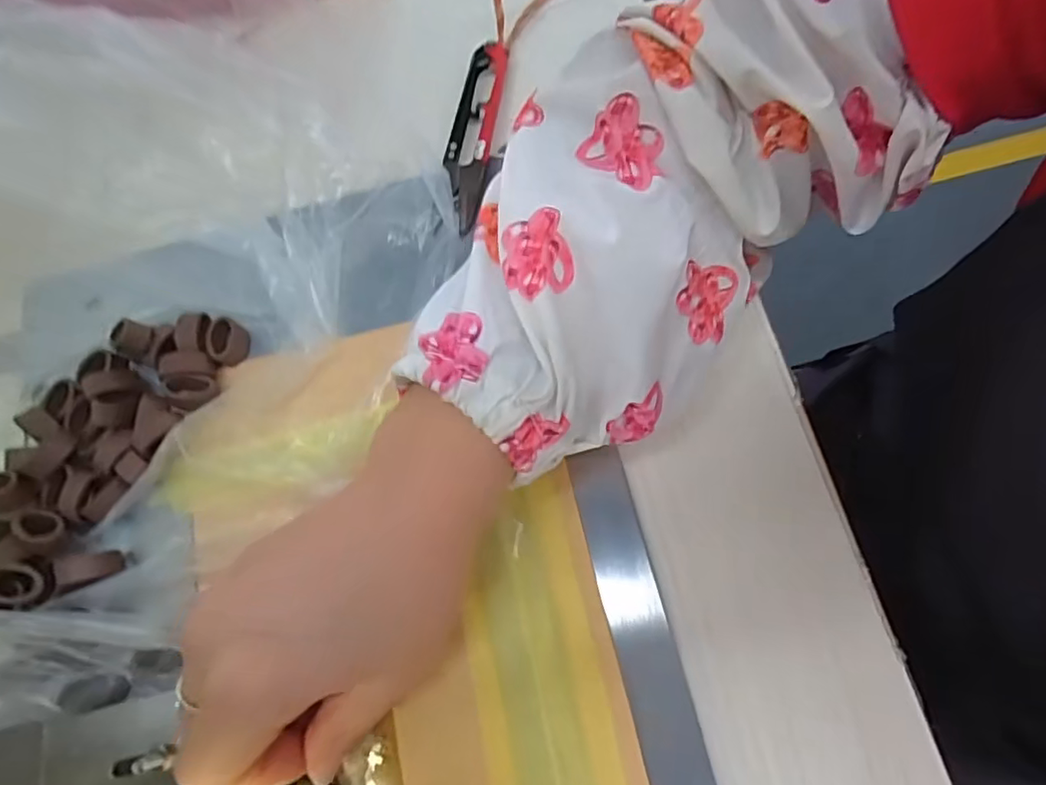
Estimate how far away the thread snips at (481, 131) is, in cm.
27.4
